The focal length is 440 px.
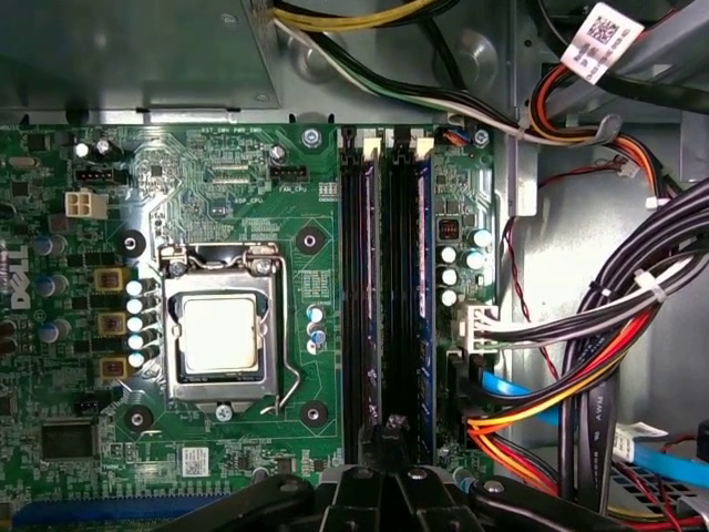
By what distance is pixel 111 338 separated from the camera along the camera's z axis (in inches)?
7.30

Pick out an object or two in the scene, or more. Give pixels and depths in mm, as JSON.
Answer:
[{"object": "white end latches", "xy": [423, 146], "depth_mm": 168}, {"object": "square metal processor socket", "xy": [218, 334], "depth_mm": 182}, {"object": "similar blue-edged stick", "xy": [423, 278], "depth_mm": 172}]

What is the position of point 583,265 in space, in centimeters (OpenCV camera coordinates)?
(11.2, -0.3, 21.2)

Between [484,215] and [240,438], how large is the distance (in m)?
0.143

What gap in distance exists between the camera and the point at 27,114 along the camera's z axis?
0.617 ft

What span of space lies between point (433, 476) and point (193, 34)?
13.7 cm

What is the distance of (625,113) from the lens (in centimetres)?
20.0

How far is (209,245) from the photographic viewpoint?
7.25 inches

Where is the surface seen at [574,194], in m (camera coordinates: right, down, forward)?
(0.107, -0.037, 0.210)

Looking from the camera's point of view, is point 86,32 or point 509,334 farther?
point 509,334

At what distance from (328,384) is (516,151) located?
0.435 feet

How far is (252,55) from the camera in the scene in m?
0.141

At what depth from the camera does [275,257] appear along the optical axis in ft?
0.607

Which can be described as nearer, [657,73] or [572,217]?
[657,73]

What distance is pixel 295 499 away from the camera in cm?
9.4

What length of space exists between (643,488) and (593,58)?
0.463 ft

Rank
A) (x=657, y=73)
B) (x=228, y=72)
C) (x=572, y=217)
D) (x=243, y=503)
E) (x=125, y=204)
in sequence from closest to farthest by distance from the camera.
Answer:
1. (x=243, y=503)
2. (x=657, y=73)
3. (x=228, y=72)
4. (x=125, y=204)
5. (x=572, y=217)

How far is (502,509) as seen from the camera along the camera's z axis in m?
0.092
